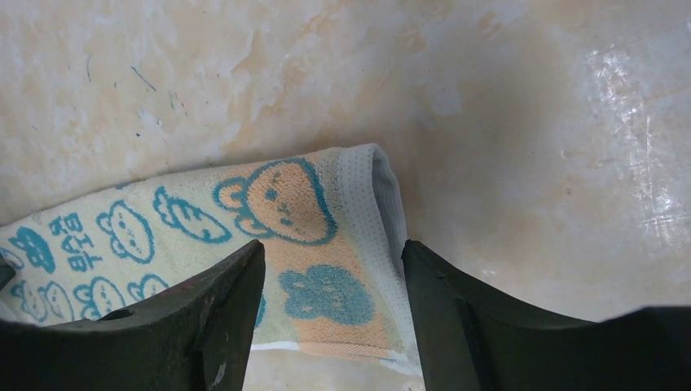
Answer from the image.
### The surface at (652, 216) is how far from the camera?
12.6 centimeters

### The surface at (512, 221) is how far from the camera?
14.8 centimeters

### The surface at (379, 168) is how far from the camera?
15.2 centimeters

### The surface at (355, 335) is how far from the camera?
18.5 centimeters

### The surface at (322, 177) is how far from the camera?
15.3 centimeters

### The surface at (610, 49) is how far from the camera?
11.8 centimeters

